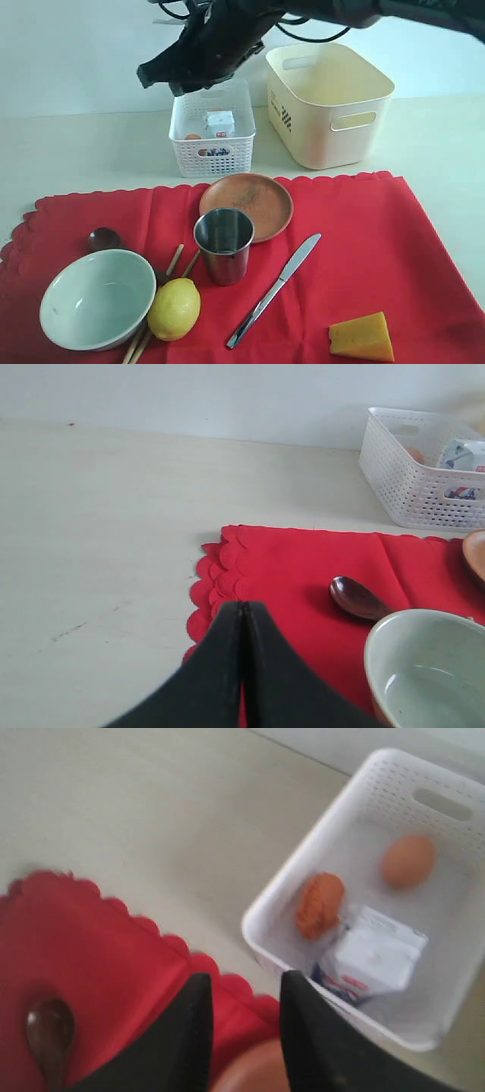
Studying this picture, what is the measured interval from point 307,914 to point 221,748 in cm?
25.2

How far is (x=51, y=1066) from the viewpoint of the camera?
12.07 inches

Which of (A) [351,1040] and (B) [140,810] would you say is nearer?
(A) [351,1040]

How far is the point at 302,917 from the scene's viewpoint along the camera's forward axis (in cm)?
33.0

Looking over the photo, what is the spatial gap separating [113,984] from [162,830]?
174 mm

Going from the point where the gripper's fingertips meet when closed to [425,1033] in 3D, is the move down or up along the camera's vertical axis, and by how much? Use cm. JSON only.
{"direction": "down", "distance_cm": 5.4}

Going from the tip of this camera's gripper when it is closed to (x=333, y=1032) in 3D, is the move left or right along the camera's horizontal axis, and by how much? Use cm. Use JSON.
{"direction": "right", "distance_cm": 1.8}

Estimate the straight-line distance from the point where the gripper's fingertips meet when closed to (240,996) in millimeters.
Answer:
215

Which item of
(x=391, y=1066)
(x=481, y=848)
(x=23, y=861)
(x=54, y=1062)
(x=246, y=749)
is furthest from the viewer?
(x=246, y=749)

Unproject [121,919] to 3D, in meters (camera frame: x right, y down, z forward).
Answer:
(-0.117, 0.024, 0.368)

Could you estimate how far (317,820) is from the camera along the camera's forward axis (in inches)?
16.03

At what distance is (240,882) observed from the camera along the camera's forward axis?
381mm

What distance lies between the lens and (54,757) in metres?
0.47

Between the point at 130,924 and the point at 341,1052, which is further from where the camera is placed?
the point at 130,924

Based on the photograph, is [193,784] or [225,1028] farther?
[193,784]

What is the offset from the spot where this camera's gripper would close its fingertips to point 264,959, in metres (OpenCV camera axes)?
(0.016, 0.015, 0.163)

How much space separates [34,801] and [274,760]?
0.943 ft

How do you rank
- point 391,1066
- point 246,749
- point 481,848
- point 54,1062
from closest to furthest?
point 391,1066, point 54,1062, point 481,848, point 246,749

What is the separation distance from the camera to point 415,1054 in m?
0.31

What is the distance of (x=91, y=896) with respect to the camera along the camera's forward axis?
1.250 feet

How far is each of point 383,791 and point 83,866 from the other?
315 millimetres

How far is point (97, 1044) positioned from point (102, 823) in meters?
0.24

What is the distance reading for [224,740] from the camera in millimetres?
467

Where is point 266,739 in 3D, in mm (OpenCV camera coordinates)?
(31, -191, 462)

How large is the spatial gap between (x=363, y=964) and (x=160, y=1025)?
176 mm

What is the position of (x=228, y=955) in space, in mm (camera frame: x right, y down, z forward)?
(-12, 56, 349)

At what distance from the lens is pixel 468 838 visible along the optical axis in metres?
0.34
